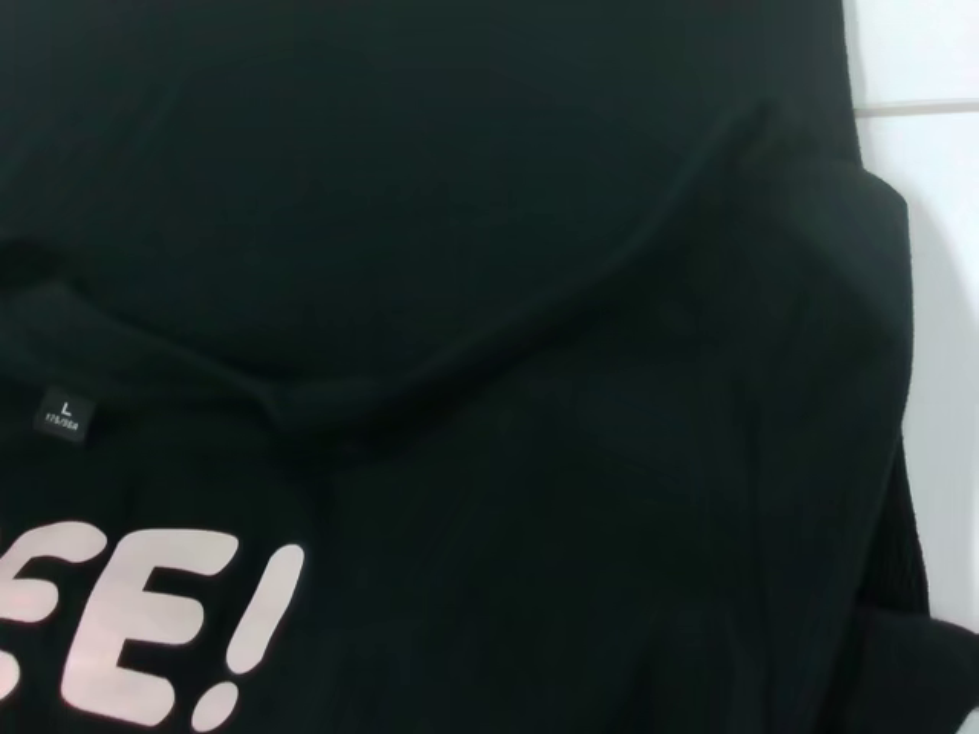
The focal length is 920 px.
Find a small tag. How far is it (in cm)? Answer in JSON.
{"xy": [66, 413], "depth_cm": 29.3}
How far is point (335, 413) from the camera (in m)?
0.26
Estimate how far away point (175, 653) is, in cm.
24.0
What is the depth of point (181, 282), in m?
0.32
